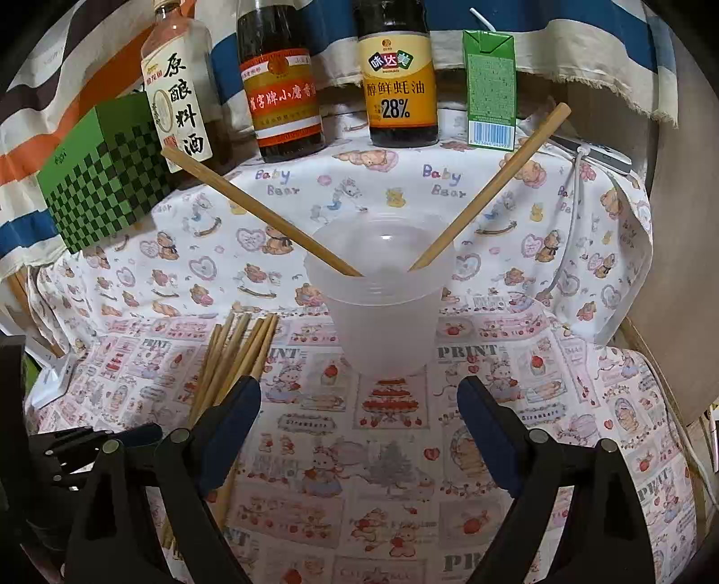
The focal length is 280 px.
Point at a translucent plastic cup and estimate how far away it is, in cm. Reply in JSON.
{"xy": [385, 313], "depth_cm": 15.0}
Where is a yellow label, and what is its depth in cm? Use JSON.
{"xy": [398, 69], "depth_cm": 14.6}
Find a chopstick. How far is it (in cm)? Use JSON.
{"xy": [180, 159], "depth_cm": 10.9}
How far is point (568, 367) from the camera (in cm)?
17.6
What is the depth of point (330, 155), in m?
0.195
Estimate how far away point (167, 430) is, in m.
0.183
